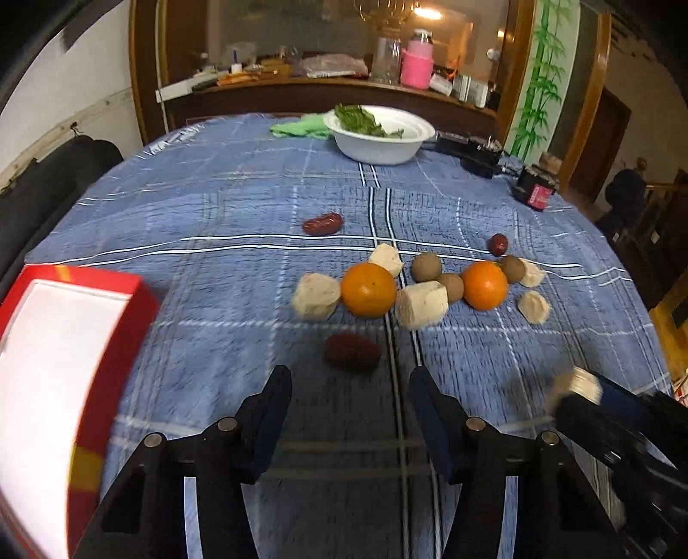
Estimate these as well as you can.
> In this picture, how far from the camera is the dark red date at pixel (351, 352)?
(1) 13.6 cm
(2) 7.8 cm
1
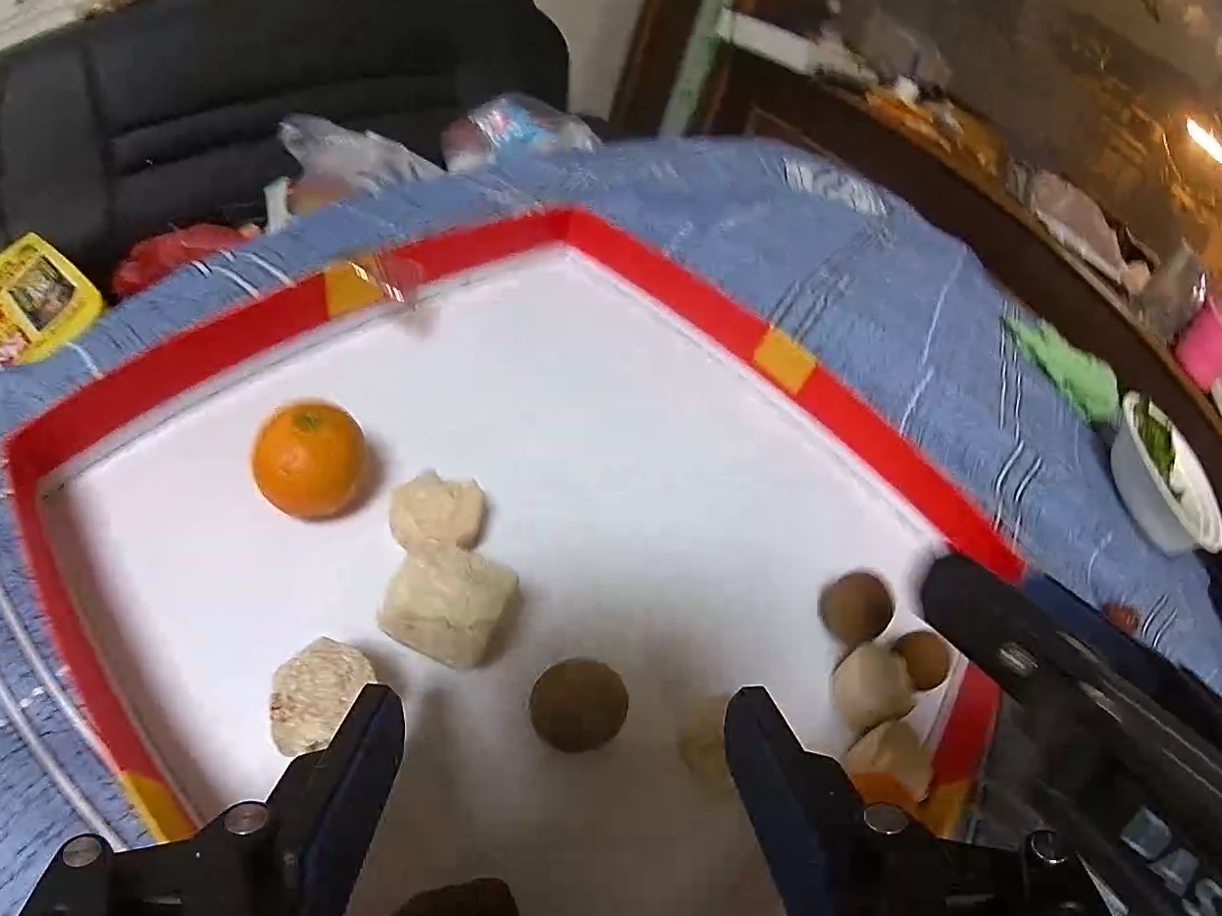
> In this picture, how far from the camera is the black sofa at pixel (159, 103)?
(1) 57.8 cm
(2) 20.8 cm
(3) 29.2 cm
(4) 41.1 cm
1
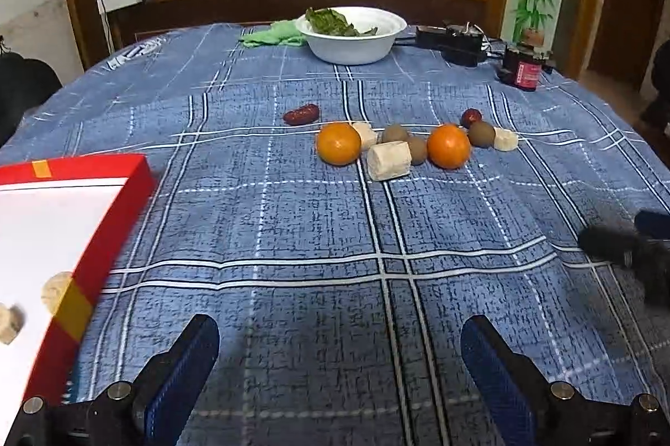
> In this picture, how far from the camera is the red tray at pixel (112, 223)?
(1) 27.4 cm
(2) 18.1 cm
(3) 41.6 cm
2
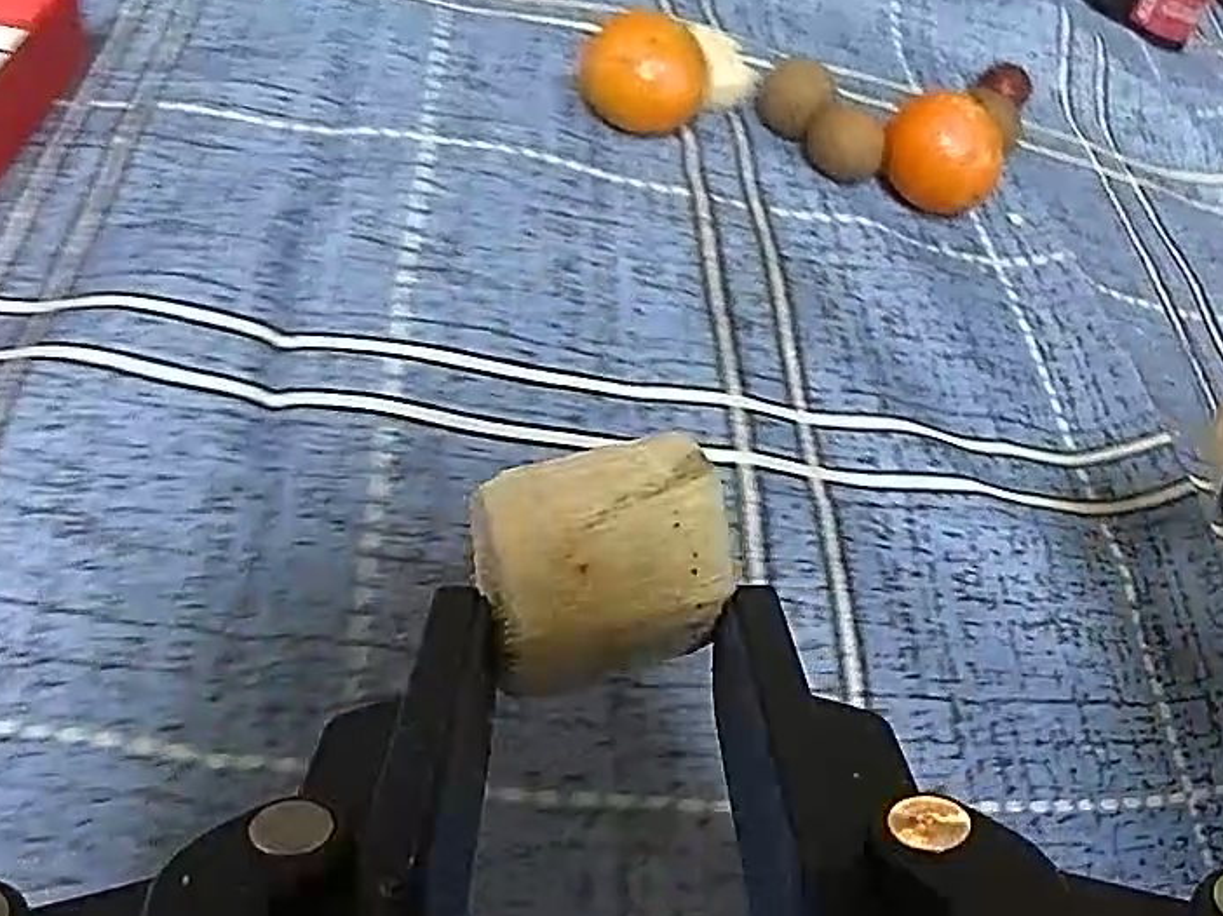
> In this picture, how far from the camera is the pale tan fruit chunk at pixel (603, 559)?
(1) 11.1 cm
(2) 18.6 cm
1
